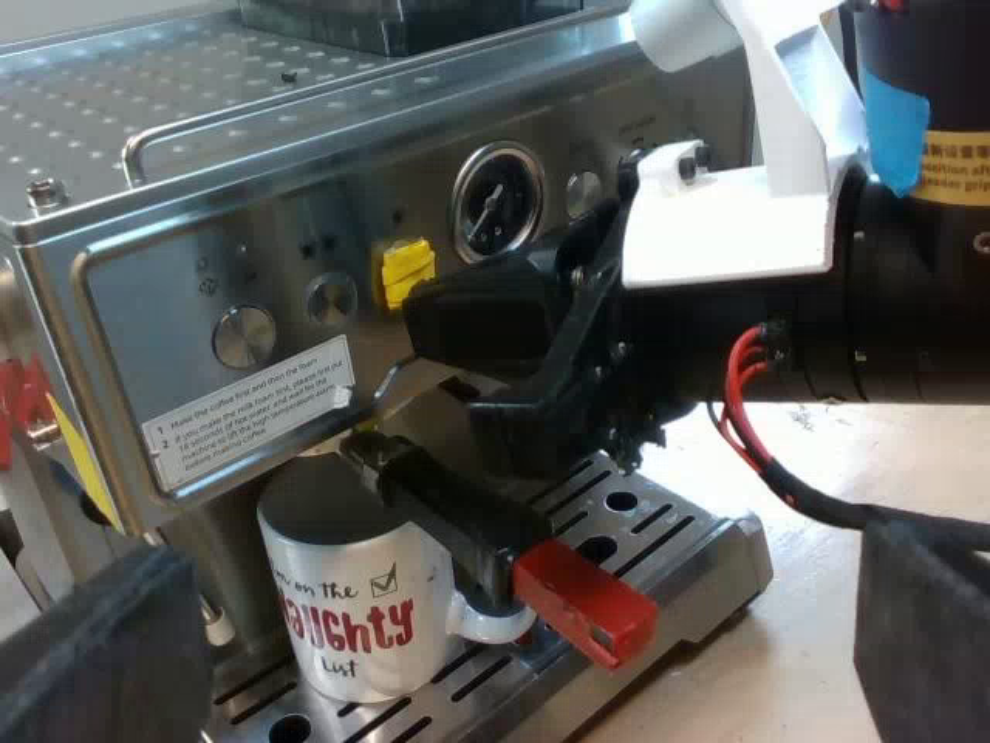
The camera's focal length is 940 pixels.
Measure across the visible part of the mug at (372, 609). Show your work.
Physical span ≈ 11.2 cm
Edge pixels: (258, 518), (442, 664)
Apparent span = √((442 - 258)² + (664 - 518)²) = 235 px
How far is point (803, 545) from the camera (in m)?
0.586
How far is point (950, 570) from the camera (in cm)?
9.8
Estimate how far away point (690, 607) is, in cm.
49.3
